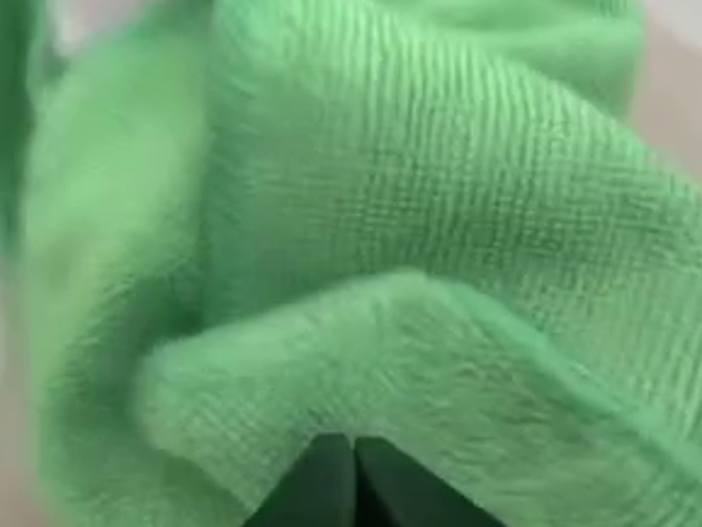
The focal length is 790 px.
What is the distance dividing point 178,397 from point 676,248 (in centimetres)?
8.4

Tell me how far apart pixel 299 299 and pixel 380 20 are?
4.5cm

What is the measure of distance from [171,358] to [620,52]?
0.337 ft

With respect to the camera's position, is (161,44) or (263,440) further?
(161,44)

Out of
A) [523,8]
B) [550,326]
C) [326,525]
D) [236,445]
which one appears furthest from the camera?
[523,8]

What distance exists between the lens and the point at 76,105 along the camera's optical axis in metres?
0.144

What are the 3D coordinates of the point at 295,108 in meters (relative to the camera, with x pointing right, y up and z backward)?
(-0.009, 0.023, -0.119)

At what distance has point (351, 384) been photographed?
116 millimetres

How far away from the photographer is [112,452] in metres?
0.120

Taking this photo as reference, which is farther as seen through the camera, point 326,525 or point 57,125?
point 57,125

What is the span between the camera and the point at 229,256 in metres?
0.122

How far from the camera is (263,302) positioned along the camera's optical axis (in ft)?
0.409

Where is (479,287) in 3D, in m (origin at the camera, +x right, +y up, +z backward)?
(0.021, -0.004, -0.130)

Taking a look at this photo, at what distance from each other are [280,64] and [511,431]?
6.5cm

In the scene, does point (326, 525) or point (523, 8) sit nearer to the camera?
point (326, 525)

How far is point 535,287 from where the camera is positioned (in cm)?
13.2

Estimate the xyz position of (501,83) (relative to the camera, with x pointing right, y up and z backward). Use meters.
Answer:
(0.023, 0.028, -0.129)

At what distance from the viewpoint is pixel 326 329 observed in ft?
0.382

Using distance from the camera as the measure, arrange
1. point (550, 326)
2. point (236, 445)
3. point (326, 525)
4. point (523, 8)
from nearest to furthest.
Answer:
point (326, 525)
point (236, 445)
point (550, 326)
point (523, 8)

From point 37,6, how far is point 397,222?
9.3 centimetres

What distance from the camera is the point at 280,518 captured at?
2.97 inches

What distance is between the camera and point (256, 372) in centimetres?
11.3

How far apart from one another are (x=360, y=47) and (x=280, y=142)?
1.9cm
